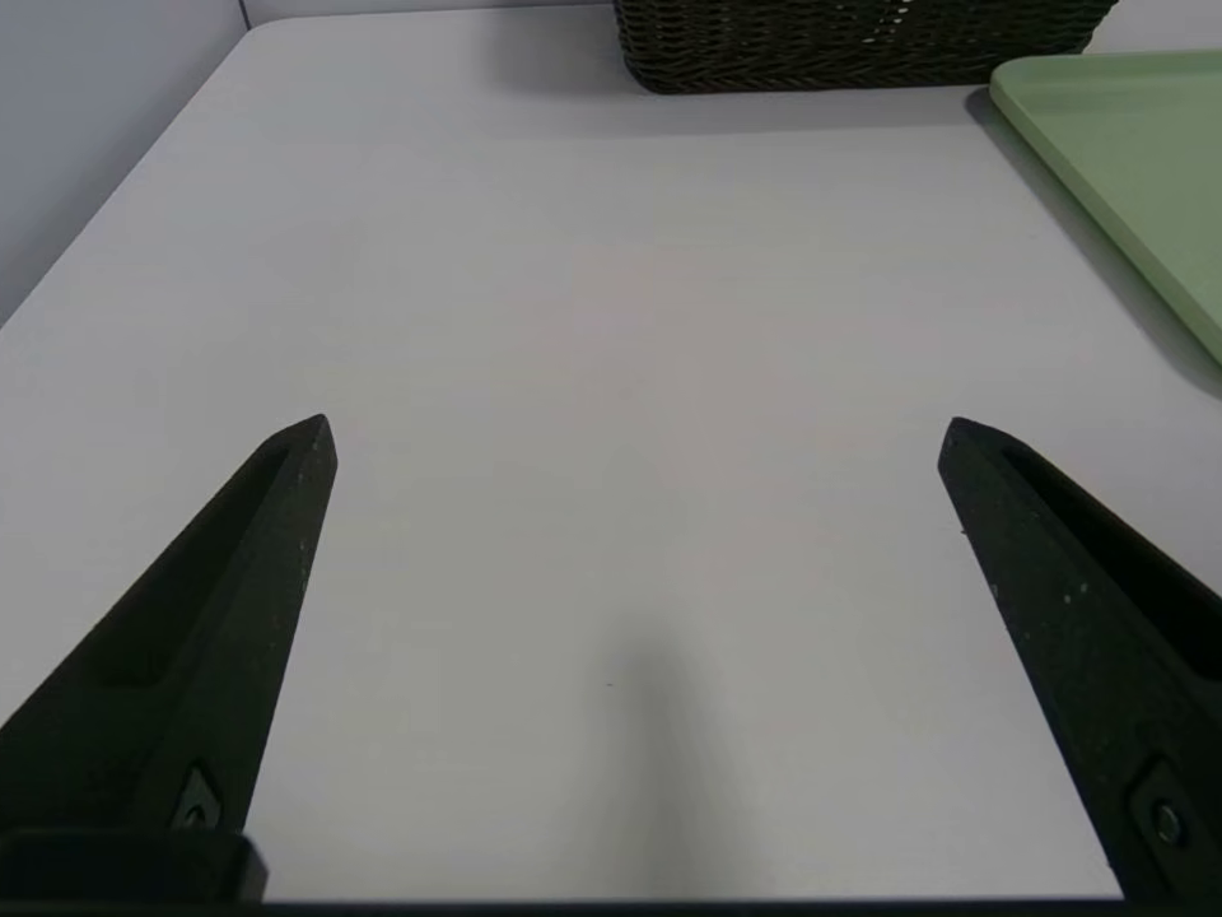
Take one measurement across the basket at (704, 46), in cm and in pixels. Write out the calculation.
Real size ≈ 24.0 cm
Edge pixels: (623, 46), (1083, 46)
Apparent size = 1083 - 623 = 460 px
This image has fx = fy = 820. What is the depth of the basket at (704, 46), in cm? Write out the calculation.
Distance = focal length * real size / apparent size = 820 * 24.0 / 460 = 42.8 cm
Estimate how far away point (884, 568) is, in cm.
21.6
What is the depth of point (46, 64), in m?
0.373
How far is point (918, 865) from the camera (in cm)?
16.4
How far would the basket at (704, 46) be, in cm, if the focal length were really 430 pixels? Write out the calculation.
Distance = focal length * real size / apparent size = 430 * 24.0 / 460 = 22.4 cm
